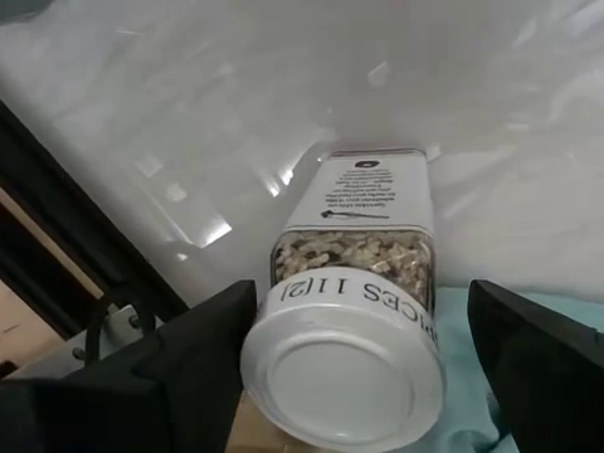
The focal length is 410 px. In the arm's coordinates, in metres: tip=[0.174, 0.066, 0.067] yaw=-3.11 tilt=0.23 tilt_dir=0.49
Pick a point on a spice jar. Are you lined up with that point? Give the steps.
Spice jar: at (342, 373)
Going straight down, the gripper lands at: (367, 301)
Offset right in the image ≈ -0.001 m
Offset up in the image ≈ 0.002 m
Image right, in the arm's axes = (cos(yaw), sin(yaw)) = (cos(-3.11), sin(-3.11)) = (-1.000, -0.032)
Image up, in the arm's axes = (-sin(yaw), cos(yaw)) = (0.032, -1.000)
Move = offset right × image right + offset up × image up = -0.001 × (-1.000, -0.032) + 0.002 × (0.032, -1.000) = (0.001, -0.002) m
Target = tip + move = (0.174, 0.066) + (0.001, -0.002) = (0.175, 0.064) m
Distance to move = √(0.001² + (-0.002)²) = 0.002 m
Lined up (within 0.02 m)? 0.002 < 0.02, so yes
